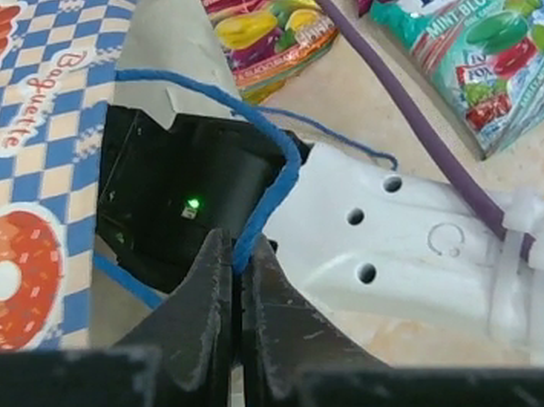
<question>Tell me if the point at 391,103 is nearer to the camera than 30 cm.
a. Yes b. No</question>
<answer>b</answer>
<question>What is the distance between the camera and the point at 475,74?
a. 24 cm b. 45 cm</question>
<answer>b</answer>
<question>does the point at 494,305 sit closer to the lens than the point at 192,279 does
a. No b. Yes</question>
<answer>a</answer>
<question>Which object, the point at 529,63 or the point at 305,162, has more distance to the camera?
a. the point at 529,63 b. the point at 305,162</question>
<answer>a</answer>
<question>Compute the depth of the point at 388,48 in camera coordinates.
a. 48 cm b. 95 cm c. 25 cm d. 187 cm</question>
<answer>a</answer>
